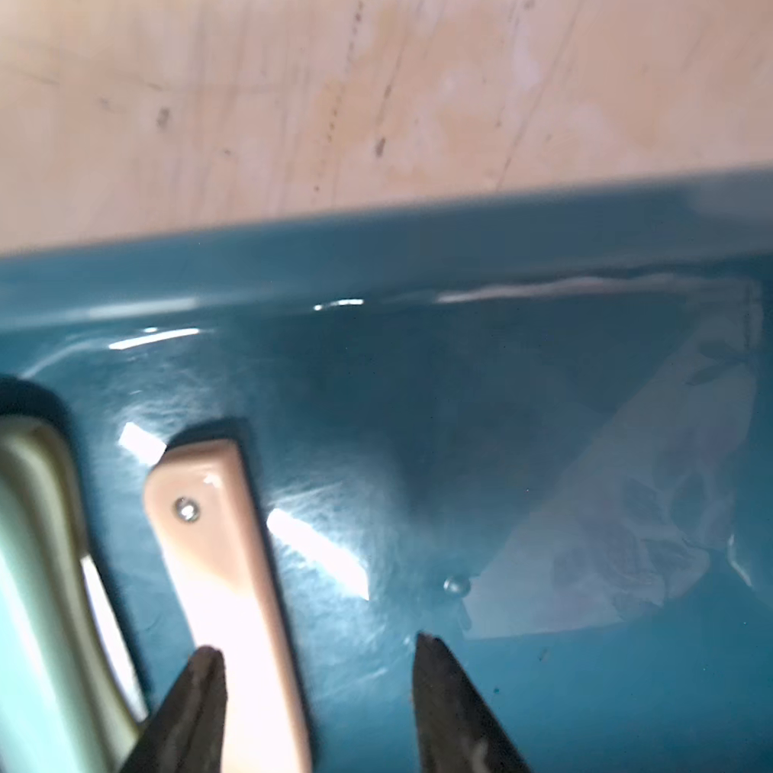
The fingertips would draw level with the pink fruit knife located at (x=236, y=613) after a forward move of 0.6 in.
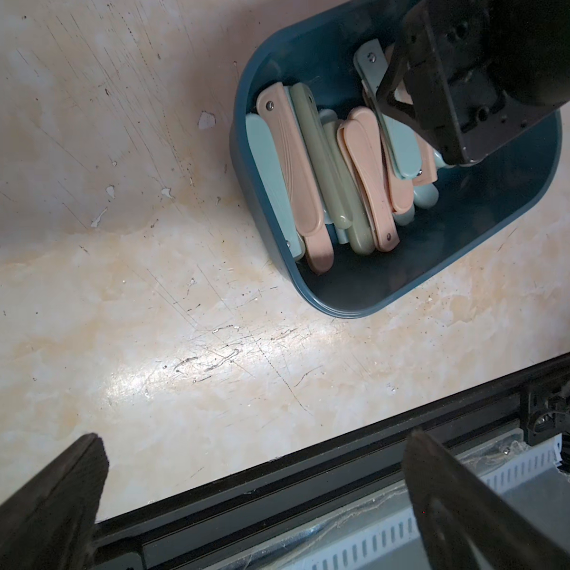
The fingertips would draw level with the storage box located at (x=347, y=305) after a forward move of 4.4 in.
